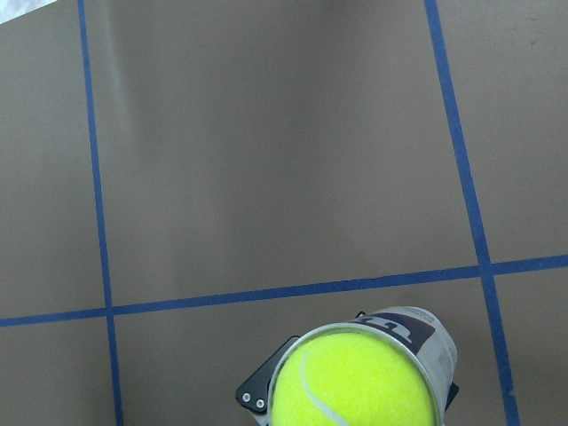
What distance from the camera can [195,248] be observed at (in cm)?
45.2

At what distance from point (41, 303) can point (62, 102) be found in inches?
10.20

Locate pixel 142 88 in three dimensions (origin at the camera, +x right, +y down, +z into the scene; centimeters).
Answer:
(-16.9, -14.7, 48.7)

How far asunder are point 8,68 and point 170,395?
0.487 metres

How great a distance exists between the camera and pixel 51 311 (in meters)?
0.512

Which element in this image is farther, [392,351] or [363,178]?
[363,178]

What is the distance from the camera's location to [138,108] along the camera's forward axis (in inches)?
19.18

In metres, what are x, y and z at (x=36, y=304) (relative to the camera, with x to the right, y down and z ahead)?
(-0.315, 0.119, 0.521)

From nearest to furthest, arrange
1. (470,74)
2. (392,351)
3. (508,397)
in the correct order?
1. (392,351)
2. (508,397)
3. (470,74)

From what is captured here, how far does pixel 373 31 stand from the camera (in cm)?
40.2

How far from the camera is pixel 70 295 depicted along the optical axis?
504 millimetres

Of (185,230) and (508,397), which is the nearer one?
(508,397)

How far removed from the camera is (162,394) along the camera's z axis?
1.491 ft

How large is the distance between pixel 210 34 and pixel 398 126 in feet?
0.778

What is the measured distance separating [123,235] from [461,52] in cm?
40.8

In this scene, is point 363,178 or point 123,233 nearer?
point 363,178

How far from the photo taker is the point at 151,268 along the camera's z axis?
1.539 ft

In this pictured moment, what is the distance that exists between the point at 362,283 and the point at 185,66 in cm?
31.1

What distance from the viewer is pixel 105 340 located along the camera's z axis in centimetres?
48.4

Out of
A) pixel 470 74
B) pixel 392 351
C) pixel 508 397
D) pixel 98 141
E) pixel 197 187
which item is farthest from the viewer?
pixel 98 141

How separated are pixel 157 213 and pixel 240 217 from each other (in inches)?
4.14

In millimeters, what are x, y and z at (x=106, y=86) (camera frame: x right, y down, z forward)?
(-219, -154, 505)

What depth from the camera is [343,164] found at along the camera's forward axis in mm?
405
